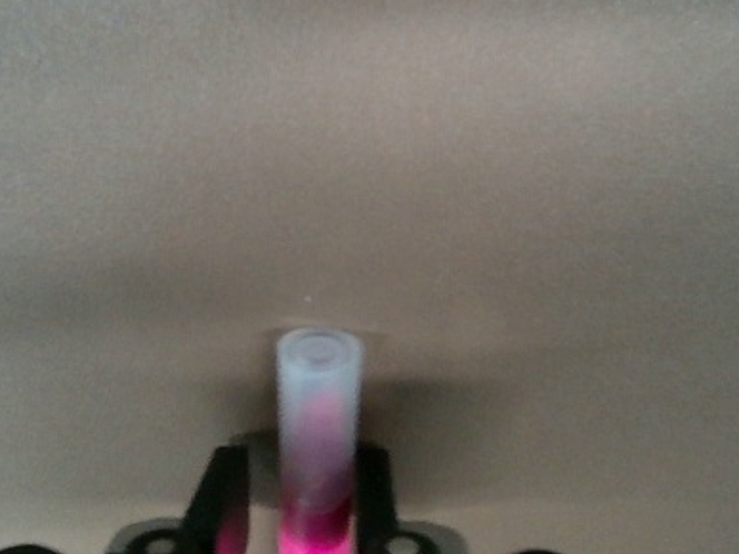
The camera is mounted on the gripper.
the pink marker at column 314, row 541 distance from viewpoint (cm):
15
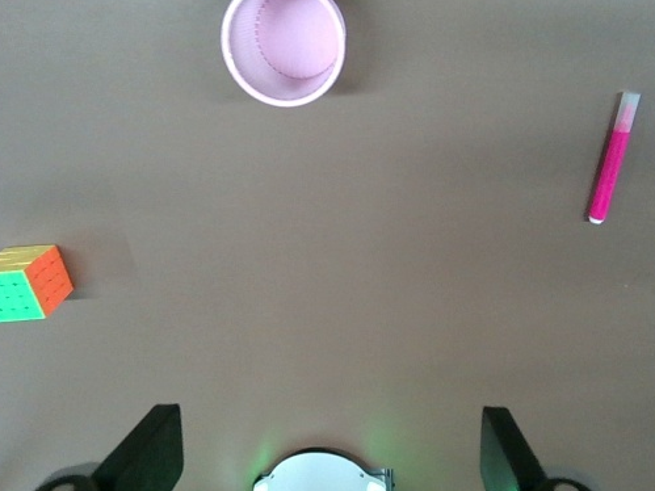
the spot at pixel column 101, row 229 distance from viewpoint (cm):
56
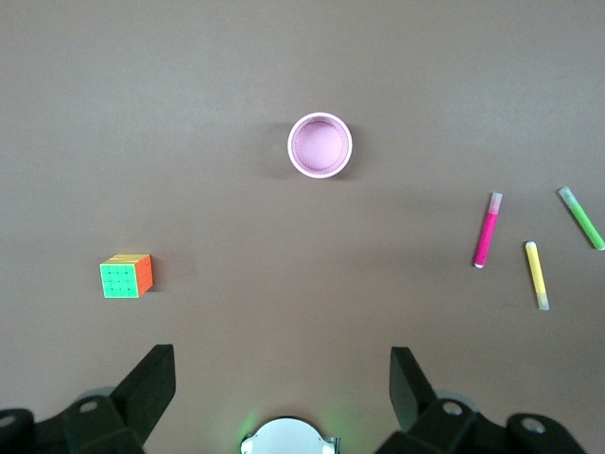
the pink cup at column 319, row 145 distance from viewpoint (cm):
59
